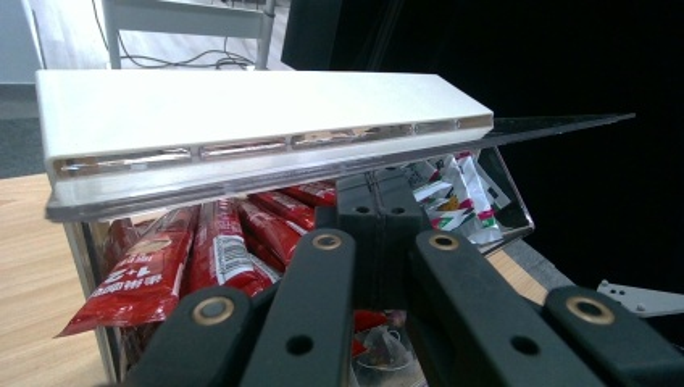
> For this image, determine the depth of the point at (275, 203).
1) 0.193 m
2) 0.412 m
1
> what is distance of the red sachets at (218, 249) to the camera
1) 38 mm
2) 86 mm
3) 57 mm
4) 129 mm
4
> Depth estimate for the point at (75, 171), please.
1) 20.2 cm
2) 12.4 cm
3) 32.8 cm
2
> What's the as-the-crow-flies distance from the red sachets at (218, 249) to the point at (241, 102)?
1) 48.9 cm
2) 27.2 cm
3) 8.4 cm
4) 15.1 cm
3
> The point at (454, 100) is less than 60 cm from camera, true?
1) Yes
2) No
1
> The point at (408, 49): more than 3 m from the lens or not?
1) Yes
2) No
2
